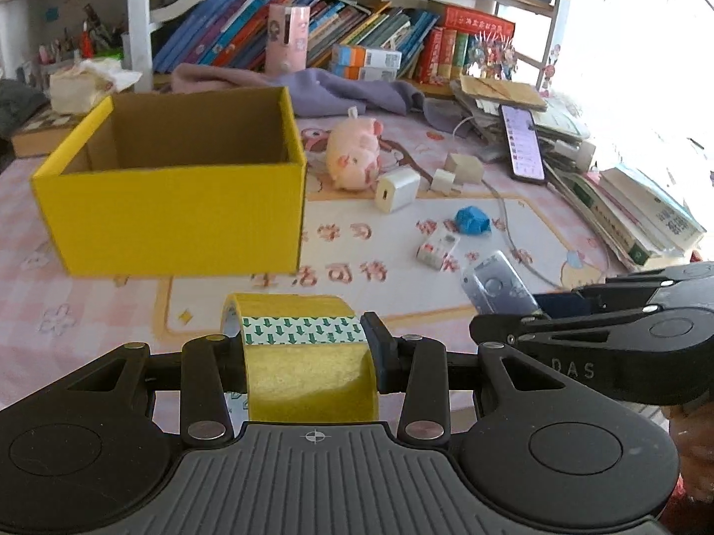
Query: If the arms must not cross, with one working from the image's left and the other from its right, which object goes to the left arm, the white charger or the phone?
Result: the white charger
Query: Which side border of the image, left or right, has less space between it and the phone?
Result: right
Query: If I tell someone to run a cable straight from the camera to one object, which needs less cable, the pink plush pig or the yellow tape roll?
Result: the yellow tape roll
